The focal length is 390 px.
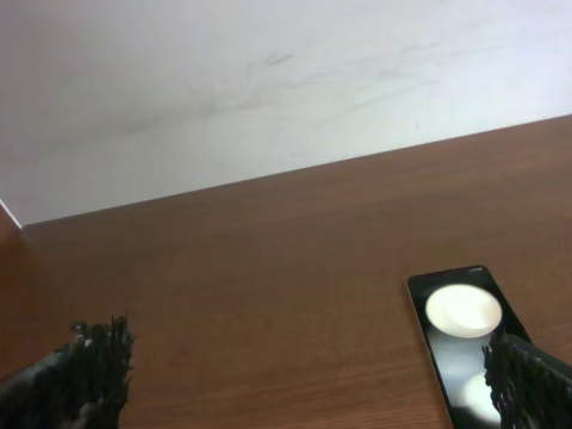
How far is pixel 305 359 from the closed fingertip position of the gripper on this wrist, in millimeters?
223

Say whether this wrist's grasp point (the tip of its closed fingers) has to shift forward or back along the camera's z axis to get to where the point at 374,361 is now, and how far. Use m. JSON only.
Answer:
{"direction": "forward", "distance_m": 0.188}

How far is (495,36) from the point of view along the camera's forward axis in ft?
1.672

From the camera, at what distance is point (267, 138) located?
0.603 metres

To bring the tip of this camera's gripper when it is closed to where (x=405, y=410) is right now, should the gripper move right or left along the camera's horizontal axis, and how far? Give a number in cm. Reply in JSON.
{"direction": "right", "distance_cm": 7.1}

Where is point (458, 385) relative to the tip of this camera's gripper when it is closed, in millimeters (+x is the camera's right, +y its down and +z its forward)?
(107, 79, 151)

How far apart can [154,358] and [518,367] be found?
327mm

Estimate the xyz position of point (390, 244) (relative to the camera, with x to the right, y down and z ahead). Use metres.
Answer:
(0.109, 0.032, 0.397)

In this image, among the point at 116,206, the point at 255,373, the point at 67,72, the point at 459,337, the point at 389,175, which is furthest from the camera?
the point at 116,206

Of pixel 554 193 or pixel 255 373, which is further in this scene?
pixel 554 193

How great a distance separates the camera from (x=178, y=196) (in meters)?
0.651

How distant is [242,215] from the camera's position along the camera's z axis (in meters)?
0.540

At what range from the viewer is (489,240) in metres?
0.362

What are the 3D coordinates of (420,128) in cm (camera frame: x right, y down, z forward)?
(20.6, -13.3, 58.0)

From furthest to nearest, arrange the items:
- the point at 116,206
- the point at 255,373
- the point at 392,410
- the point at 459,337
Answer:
the point at 116,206, the point at 255,373, the point at 459,337, the point at 392,410

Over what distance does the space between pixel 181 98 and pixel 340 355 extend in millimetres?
442

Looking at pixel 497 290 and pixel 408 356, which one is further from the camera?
pixel 497 290

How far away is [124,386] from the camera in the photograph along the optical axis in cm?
9.7

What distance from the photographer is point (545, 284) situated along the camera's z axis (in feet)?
0.982

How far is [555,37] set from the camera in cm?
50.4

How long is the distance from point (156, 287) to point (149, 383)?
5.26 inches

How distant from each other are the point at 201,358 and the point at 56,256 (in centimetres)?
35.3

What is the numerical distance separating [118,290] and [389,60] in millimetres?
460

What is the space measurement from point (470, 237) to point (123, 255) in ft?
1.397

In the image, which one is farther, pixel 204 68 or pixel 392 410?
pixel 204 68

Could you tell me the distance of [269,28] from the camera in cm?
52.4

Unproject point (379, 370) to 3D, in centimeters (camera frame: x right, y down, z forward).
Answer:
(6.8, 11.3, 27.6)
